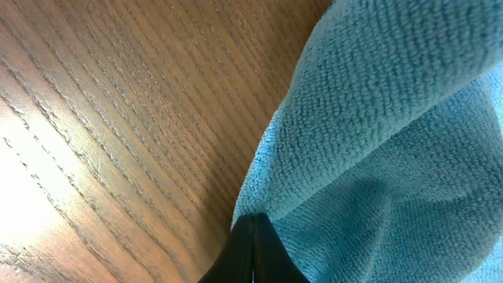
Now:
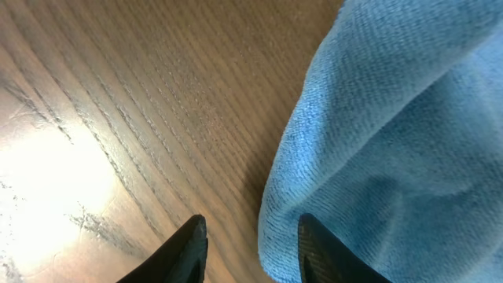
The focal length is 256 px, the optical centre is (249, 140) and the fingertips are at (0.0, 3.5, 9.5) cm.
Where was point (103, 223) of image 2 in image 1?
[24, 254]
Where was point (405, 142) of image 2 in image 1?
[399, 143]
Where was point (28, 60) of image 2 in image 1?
out of view
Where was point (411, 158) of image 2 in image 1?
[404, 160]
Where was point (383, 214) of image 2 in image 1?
[371, 222]
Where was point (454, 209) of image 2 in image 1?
[449, 217]
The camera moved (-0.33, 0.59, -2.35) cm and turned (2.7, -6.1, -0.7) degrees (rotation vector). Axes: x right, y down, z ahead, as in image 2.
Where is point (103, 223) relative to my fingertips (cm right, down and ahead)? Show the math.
Same point in image 1: (24, 254)
Lens distortion: small
Corrected for the turn = (24, 254) rotated by (-2.7, 6.1, 0.7) degrees = (63, 256)
Disparity in x = 63 - 103 = -40 px
Pixels from centre = 63 - 249 = -186 px
Depth = (focal length * move right - pixels from centre * move ahead) / disparity = (256 * (-0.33) - (-186) * (-2.35)) / (-40) = (-84.48 - 437.1) / (-40) = -521.58 / (-40) = 13.0 cm
Right of the camera = (x - centre x) * depth / focal length = (103 - 249) * 13.0 / 256 = -7.4 cm
Down from the camera = (y - centre y) * depth / focal length = (223 - 140) * 13.0 / 256 = 4.2 cm
From the fingertips = (right, down, depth) - fingertips = (-7.4, 4.2, 13.0) - (0.0, 3.5, 9.5) = (-7.4, 0.7, 3.5) cm
Would closing now pinch that exact spot? no
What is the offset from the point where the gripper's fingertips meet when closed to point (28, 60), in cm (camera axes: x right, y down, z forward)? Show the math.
Same point in image 1: out of view, so can't triangulate
Depth by eye ≈ 11.7 cm
Right of the camera = (x - centre x) * depth / focal length = (28 - 249) * 11.7 / 256 = -10.1 cm
Down from the camera = (y - centre y) * depth / focal length = (60 - 140) * 11.7 / 256 = -3.7 cm
From the fingertips = (right, down, depth) - fingertips = (-10.1, -3.7, 11.7) - (0.0, 3.5, 9.5) = (-10.1, -7.2, 2.2) cm
Would closing now pinch that exact spot? no
